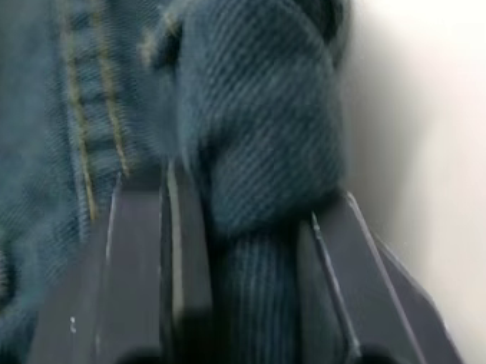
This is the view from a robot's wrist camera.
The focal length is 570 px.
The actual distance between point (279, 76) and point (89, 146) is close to 4cm.
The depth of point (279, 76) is 7cm.
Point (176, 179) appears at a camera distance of 7cm.
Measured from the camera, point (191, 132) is 7cm away.
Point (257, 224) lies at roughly 7cm from the camera.
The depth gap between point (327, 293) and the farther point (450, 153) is 3cm.
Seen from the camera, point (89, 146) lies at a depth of 9cm.
